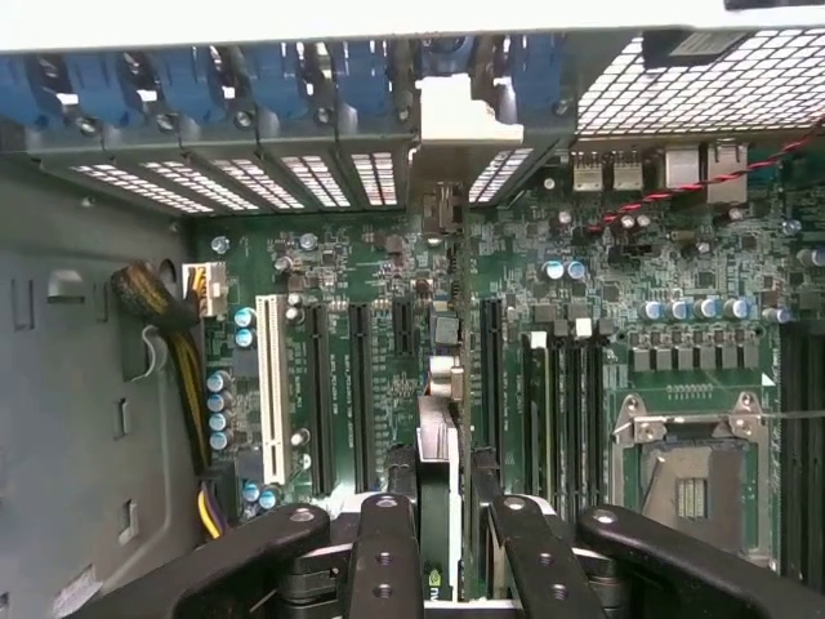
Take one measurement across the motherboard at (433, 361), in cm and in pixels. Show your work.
Real size ≈ 27.6 cm
Endpoints: (208, 361), (785, 361)
Size in pixels = 785 - 208 = 577 px
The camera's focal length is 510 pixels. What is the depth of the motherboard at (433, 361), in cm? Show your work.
Depth = focal length · real size / size in pixels = 510 · 27.6 / 577 = 24.4 cm
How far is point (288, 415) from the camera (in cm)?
23.6
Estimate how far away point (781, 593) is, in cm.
7.5
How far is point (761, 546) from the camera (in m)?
0.243
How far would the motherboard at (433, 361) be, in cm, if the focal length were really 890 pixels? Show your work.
Depth = focal length · real size / size in pixels = 890 · 27.6 / 577 = 42.6 cm
